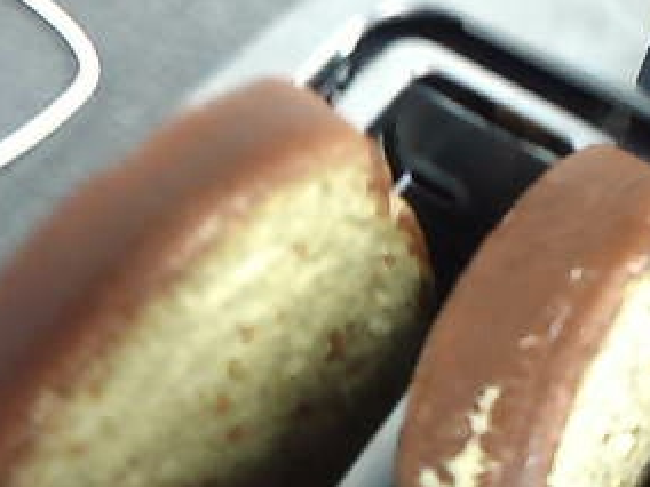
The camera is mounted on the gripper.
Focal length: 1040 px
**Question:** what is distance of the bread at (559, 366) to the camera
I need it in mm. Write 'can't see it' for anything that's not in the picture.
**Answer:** 108 mm

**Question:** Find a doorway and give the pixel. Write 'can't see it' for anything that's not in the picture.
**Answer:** can't see it

